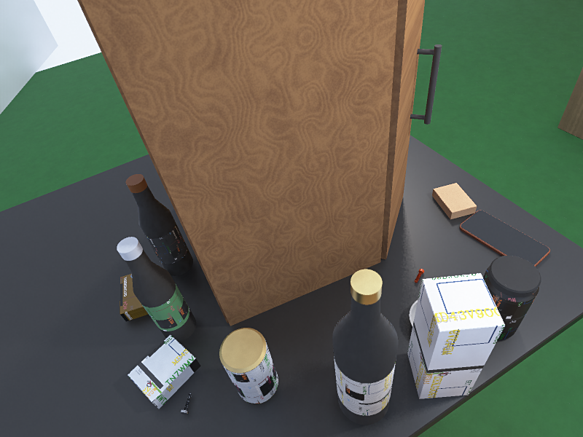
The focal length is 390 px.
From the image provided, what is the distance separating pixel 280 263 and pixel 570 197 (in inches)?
79.98

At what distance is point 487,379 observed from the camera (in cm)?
59.1

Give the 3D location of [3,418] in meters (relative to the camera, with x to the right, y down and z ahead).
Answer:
(-0.467, 0.324, 0.637)

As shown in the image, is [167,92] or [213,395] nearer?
[167,92]

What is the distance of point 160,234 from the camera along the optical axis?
716 millimetres

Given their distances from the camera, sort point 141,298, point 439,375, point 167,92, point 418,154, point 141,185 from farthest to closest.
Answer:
1. point 418,154
2. point 141,185
3. point 141,298
4. point 439,375
5. point 167,92

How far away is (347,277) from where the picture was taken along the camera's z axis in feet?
2.458

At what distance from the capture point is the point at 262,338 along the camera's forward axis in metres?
0.549

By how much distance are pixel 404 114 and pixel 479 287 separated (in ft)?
0.928

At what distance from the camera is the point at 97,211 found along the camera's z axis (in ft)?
3.198

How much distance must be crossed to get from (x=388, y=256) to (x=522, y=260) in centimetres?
24.8

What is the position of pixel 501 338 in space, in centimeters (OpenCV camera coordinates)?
(33.2, 18.9, 62.1)

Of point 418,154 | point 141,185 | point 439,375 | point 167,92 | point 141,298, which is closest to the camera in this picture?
point 167,92

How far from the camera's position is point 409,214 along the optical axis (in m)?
0.843

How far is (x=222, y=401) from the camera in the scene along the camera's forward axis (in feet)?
2.015

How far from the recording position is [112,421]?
613 millimetres

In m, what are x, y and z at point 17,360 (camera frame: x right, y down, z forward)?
(-0.494, 0.256, 0.708)

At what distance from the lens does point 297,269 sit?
0.675 m

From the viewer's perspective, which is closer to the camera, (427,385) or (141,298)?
(427,385)

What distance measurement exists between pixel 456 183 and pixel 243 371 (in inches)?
24.11

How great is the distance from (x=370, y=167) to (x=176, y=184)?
0.922 ft

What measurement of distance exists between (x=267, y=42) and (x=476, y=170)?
2168 mm

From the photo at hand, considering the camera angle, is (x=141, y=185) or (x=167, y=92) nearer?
(x=167, y=92)
